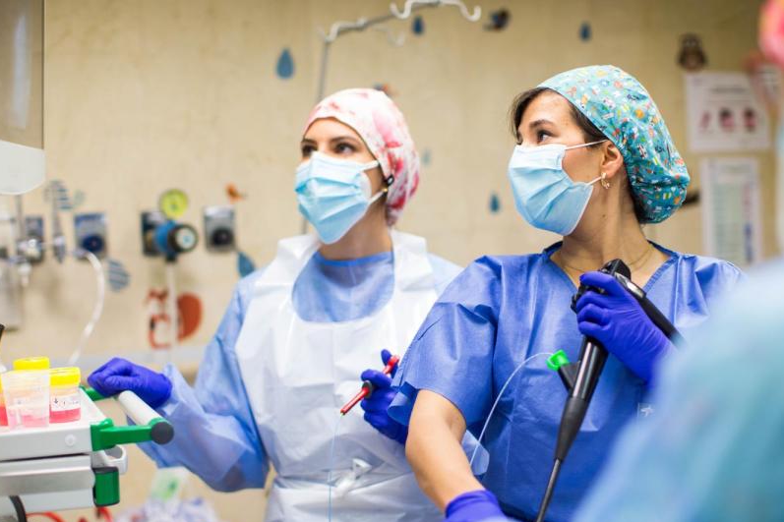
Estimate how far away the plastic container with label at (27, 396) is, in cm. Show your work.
Opposite edges: (24, 358), (24, 427)
True size ≈ 9.0 cm
Size in pixels = 427 - 358 = 69 px
Focal length ≈ 900 px
Depth = focal length × true size / size in pixels = 900 × 9.0 / 69 = 117.4 cm
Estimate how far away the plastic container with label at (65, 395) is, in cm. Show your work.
Opposite edges: (65, 367), (65, 423)
True size ≈ 7.3 cm
Size in pixels = 423 - 367 = 56 px
Depth = focal length × true size / size in pixels = 900 × 7.3 / 56 = 117.3 cm
